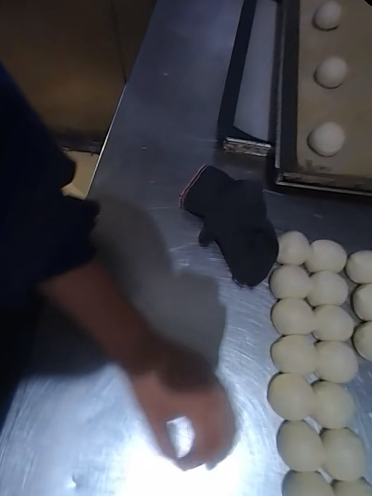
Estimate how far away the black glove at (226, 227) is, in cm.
41.2
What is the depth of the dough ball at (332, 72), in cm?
46.5
